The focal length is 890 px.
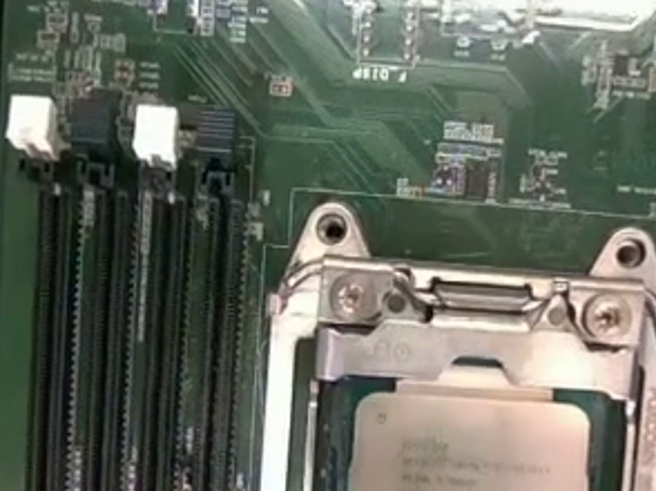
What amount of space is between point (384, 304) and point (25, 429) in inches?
2.80

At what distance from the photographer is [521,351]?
0.16 meters

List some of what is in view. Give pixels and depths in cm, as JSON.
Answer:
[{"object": "cpu cover", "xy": [462, 333], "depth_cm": 15.9}, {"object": "motherboard", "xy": [440, 65], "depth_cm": 16.9}]

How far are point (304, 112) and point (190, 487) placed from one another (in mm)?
73

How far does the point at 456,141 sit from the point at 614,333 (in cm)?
4.6

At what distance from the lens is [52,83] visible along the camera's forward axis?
0.17 metres

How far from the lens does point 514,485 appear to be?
0.510 ft

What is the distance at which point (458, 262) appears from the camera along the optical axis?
0.545ft

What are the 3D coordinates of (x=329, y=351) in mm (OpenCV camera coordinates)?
(0, 19, 161)

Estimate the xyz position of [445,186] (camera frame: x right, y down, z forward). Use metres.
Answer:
(0.022, -0.011, 0.167)

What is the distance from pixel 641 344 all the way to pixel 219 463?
0.08 meters

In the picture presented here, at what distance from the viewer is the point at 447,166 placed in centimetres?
16.7

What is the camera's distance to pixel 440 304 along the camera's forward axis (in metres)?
0.16

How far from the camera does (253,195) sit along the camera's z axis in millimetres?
169

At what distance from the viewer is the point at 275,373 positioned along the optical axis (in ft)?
0.54
